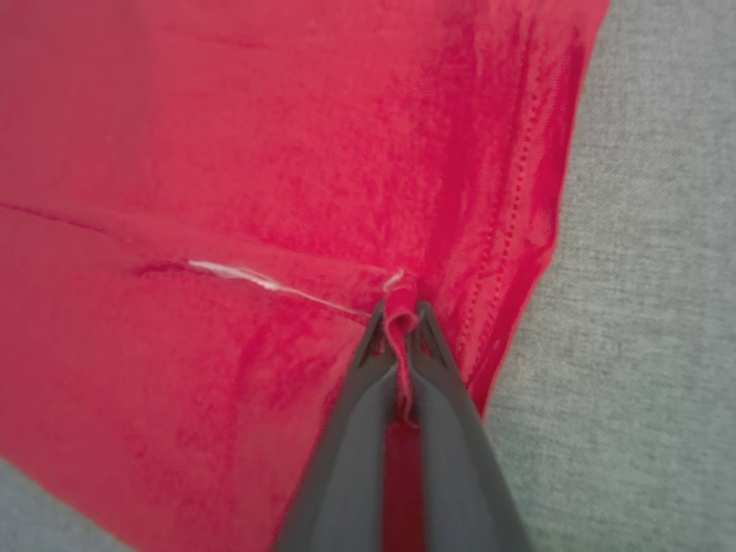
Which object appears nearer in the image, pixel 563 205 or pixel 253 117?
pixel 563 205

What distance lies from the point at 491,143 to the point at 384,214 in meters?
0.036

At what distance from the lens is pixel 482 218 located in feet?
0.323

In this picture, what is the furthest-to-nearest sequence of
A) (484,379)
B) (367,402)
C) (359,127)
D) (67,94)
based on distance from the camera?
1. (67,94)
2. (359,127)
3. (484,379)
4. (367,402)

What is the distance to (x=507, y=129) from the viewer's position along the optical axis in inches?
4.04

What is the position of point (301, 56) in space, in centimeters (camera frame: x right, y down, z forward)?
(-2.3, -7.5, 12.9)

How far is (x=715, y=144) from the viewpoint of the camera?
93 mm

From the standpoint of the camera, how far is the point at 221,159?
125 millimetres

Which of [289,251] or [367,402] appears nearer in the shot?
[367,402]

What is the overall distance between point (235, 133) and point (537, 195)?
97mm

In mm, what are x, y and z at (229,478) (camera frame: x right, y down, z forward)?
(-36, 53, 99)

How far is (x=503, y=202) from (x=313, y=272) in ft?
0.180

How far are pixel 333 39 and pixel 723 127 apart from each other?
4.73 inches

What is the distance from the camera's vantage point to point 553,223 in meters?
0.096

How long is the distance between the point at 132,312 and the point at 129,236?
25mm

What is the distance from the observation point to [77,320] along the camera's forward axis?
123mm

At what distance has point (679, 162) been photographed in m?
0.094

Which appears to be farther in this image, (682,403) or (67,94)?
(67,94)

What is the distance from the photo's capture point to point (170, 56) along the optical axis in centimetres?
14.3

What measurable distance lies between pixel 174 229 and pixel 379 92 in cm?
7.8

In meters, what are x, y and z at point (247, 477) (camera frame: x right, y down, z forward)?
(-0.031, 0.052, 0.098)

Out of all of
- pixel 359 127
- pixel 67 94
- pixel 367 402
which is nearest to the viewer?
pixel 367 402

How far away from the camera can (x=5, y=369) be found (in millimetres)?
125
